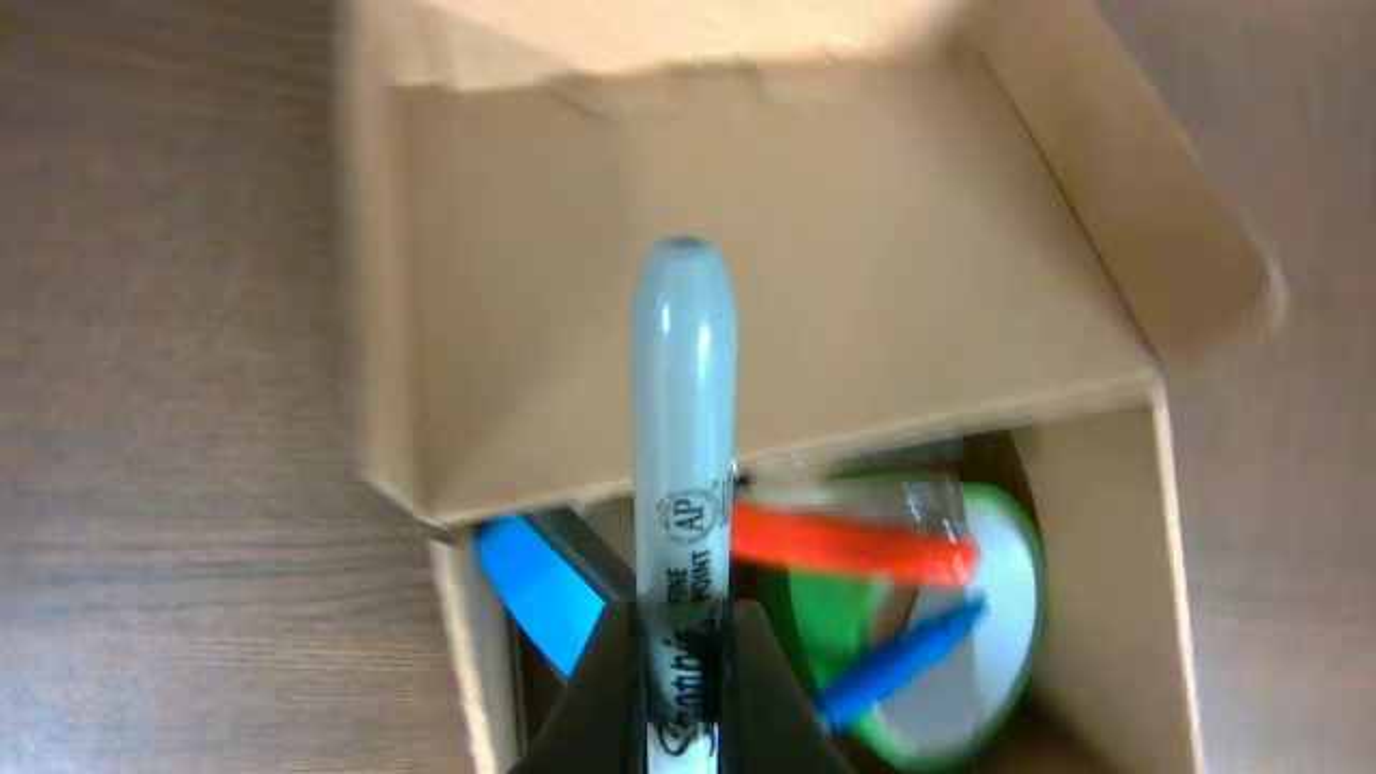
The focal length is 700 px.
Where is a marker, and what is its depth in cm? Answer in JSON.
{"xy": [684, 299], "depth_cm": 6.8}
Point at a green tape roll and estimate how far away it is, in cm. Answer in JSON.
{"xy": [929, 727], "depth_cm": 22.6}
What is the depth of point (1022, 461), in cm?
24.1
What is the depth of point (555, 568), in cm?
18.0
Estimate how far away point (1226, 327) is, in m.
0.171
